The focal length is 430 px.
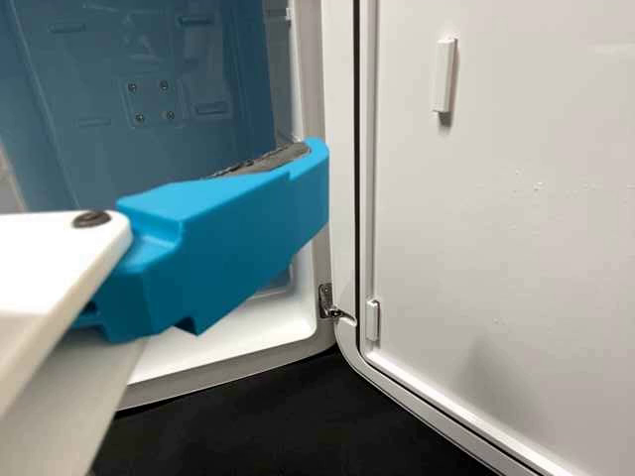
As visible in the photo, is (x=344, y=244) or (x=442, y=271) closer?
(x=442, y=271)

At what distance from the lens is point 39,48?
392 mm

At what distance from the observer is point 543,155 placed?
0.668ft

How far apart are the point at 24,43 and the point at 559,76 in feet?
1.391

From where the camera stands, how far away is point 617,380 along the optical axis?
21.0 centimetres

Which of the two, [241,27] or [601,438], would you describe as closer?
[601,438]

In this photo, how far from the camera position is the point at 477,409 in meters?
0.281

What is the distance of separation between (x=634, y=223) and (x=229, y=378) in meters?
0.303

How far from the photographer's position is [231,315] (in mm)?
405

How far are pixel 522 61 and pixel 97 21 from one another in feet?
1.235

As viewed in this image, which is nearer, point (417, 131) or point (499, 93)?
point (499, 93)

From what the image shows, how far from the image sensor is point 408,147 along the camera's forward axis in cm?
25.6

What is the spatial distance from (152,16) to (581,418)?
46.4cm

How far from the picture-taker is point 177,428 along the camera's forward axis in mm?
334

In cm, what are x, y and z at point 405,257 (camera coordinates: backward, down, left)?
(-28.5, 1.2, -6.1)

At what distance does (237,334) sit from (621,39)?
1.071 ft

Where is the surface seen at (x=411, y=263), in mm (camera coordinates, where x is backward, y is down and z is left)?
(-283, 16, -64)

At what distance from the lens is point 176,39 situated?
429 mm

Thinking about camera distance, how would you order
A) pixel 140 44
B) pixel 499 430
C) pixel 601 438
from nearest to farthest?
1. pixel 601 438
2. pixel 499 430
3. pixel 140 44

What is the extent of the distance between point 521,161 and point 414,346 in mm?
151

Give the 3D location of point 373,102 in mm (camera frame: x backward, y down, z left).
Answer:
(-261, -82, -36)

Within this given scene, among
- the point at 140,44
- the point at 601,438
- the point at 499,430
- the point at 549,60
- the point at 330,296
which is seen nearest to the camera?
the point at 549,60

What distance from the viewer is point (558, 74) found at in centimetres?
18.9
